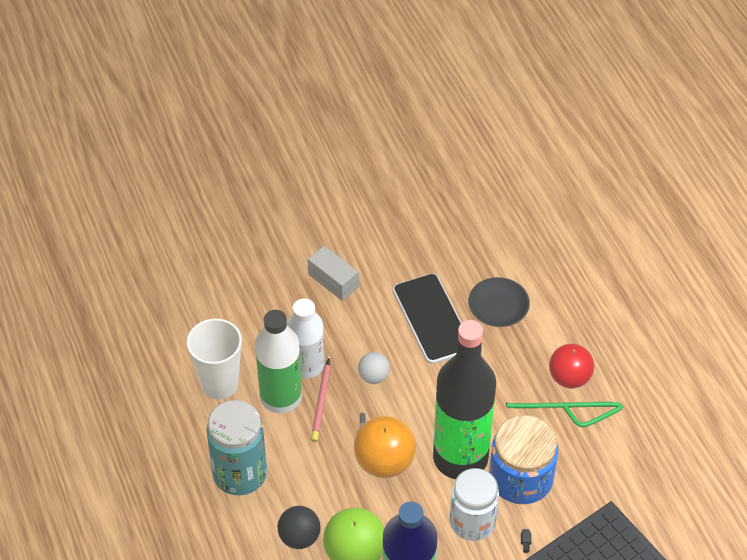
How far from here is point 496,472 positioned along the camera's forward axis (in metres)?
2.33

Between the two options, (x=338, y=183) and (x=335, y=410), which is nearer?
(x=335, y=410)

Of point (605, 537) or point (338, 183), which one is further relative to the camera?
point (338, 183)

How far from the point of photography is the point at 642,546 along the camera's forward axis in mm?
2307

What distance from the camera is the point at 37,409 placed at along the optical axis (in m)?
2.45

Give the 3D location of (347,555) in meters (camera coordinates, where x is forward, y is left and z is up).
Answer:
(2.253, 0.033, -0.353)

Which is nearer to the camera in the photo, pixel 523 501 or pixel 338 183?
pixel 523 501

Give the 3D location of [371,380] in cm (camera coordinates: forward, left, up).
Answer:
(245.3, 0.3, -14.1)

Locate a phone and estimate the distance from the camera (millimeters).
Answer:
[430,316], 2536 millimeters

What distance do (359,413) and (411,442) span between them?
12.4 cm

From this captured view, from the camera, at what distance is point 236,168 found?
8.897ft

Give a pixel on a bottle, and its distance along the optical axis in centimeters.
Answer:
(410, 535), 214.2 centimeters

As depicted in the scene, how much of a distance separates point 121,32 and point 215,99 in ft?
0.72

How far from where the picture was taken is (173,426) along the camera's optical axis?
7.991ft

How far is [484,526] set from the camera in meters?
2.30

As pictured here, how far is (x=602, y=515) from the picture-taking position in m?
2.34

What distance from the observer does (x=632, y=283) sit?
2.58 m

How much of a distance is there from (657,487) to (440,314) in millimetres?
401

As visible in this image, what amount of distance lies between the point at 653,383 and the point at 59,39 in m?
1.13
